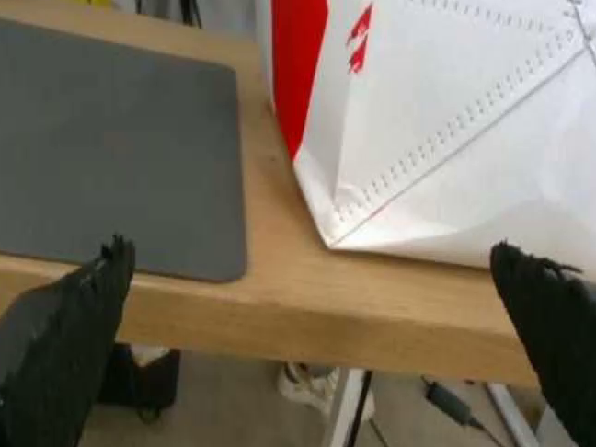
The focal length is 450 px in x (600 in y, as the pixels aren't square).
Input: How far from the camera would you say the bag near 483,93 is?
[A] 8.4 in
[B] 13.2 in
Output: A
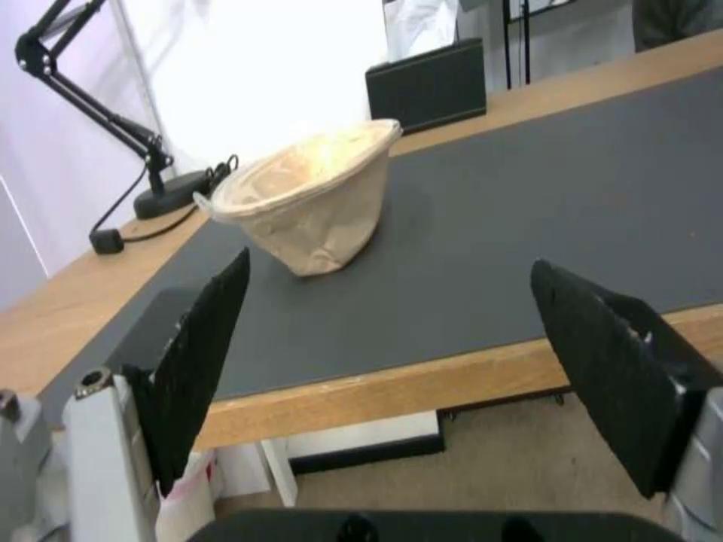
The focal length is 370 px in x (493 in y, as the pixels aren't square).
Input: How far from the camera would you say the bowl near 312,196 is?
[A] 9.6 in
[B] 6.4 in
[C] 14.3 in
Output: A
